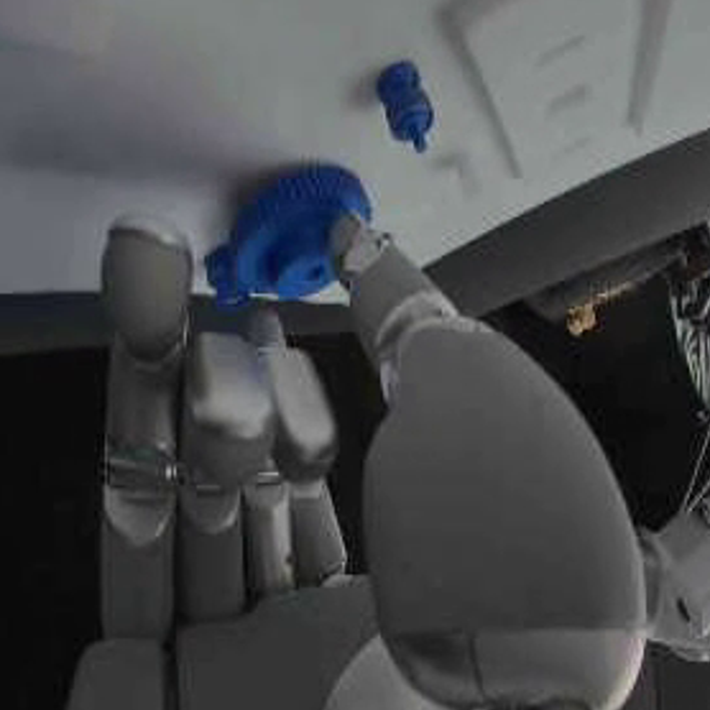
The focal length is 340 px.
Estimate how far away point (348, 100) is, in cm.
9.1
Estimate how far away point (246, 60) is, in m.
0.07
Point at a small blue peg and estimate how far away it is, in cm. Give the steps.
Location: (407, 100)
Edges: (390, 65), (423, 151)
Span in pixels = √((423 − 390)² + (151 − 65)²) = 92 px
Actual span ≈ 2.3 cm
Depth = focal length × actual span ÷ span in pixels = 340 × 2.3 ÷ 92 = 8.5 cm
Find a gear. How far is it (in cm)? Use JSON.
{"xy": [279, 236], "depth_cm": 12.3}
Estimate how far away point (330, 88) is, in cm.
8.4
